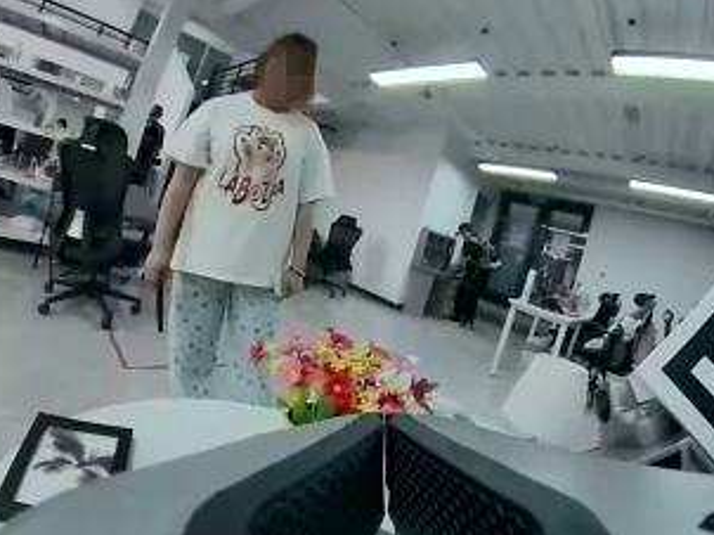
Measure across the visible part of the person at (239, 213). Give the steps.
Physical size ≈ 48.6 cm
Edge pixels: (163, 200), (312, 227)
Apparent size = √((312 − 163)² + (227 − 200)²) = 151 px
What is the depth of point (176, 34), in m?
2.900
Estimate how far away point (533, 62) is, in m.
2.875
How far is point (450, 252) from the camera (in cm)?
519.6
